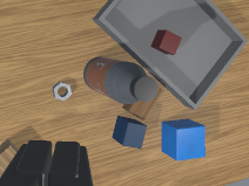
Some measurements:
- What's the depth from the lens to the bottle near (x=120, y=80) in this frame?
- ~44.6 cm
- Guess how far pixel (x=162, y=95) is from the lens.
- ~62.6 cm
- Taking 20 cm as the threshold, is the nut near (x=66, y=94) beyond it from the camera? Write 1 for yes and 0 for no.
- 1
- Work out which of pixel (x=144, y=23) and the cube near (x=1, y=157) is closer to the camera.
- the cube near (x=1, y=157)
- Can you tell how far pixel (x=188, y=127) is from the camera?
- ~59.3 cm
